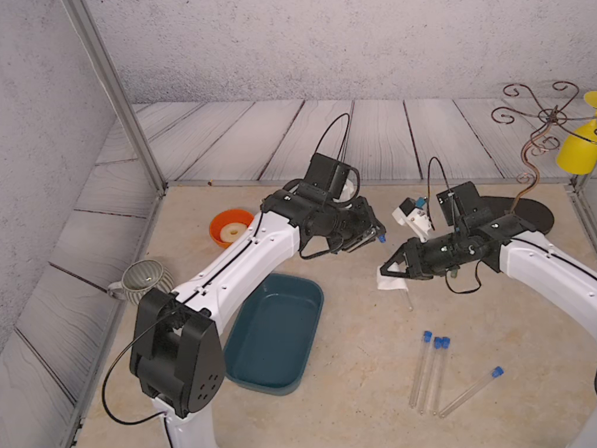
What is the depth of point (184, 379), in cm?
47.6
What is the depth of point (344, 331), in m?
0.953
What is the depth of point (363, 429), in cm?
82.4
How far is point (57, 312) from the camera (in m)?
0.834
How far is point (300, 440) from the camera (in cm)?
81.4
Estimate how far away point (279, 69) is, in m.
1.019
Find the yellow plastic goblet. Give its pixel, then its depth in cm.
(578, 152), 98.8 cm
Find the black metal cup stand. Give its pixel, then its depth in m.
(550, 121), 0.920 m
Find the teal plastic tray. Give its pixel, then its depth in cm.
(271, 339), 94.0 cm
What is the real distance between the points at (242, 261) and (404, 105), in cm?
70.0
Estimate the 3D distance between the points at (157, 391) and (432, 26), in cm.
84.7
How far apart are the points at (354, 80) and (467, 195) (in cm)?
48.0
